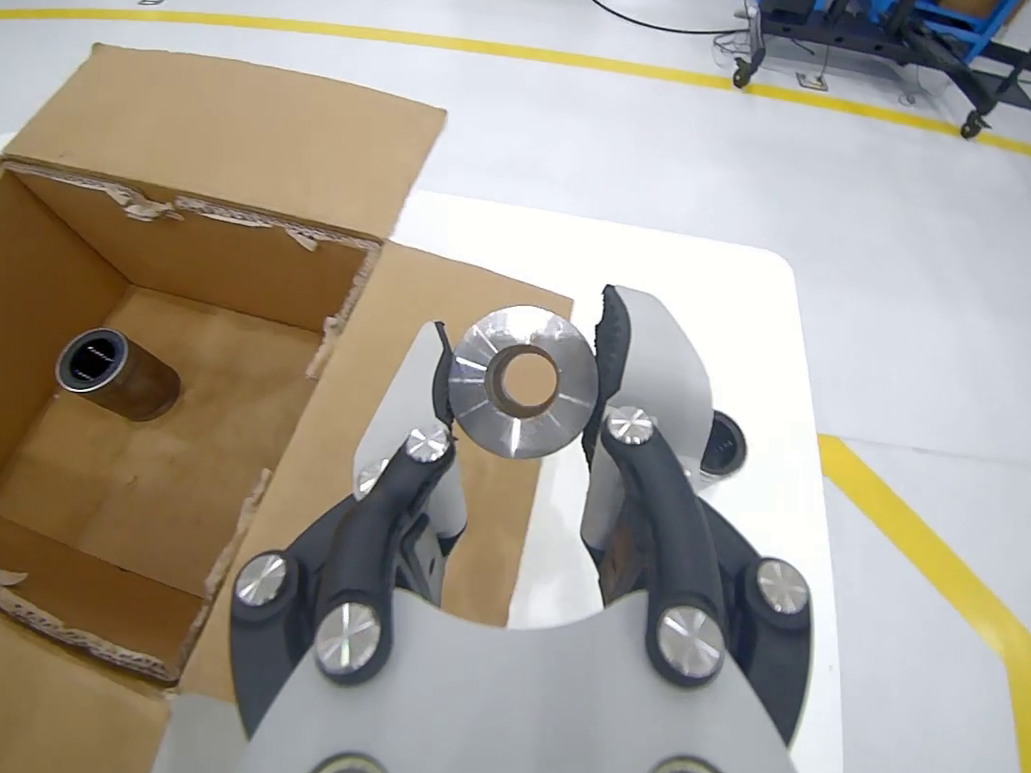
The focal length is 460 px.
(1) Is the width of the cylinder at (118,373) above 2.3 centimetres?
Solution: Yes.
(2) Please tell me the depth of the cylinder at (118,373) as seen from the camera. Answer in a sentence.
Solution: The distance from the camera to the cylinder at (118,373) is 30.9 centimetres.
